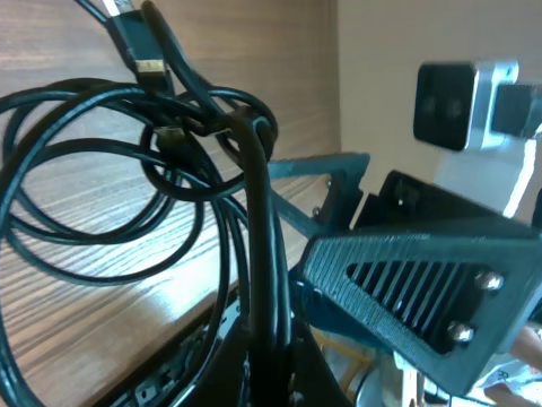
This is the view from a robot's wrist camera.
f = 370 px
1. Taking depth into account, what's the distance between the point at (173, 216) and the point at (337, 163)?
29.4 centimetres
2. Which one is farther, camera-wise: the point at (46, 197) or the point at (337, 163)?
the point at (46, 197)
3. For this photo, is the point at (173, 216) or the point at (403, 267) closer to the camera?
the point at (403, 267)
